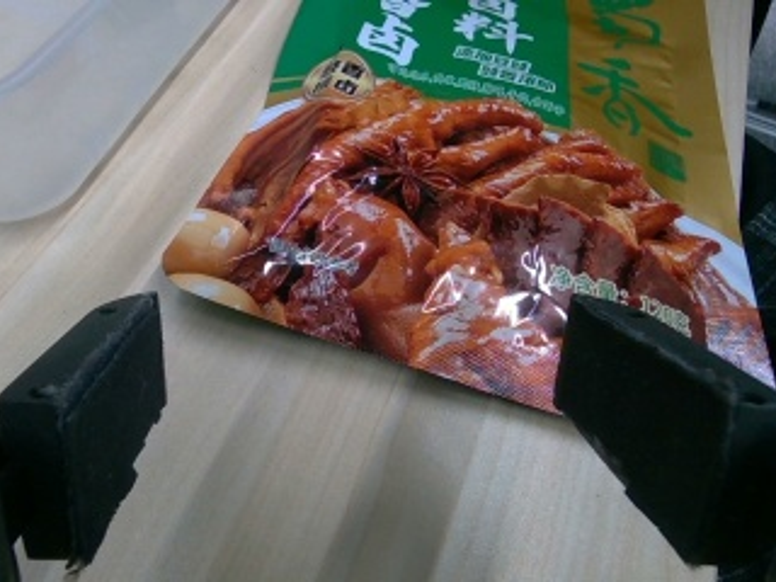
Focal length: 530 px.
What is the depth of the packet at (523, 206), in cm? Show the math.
Physical size: about 17.3 cm
Edges: (197, 206), (733, 206)
Size in pixels = 733 - 197 = 536 px
Depth = focal length * physical size / size in pixels = 530 * 17.3 / 536 = 17.1 cm
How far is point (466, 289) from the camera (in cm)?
14.0
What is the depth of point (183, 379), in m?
0.136
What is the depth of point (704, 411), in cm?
6.6
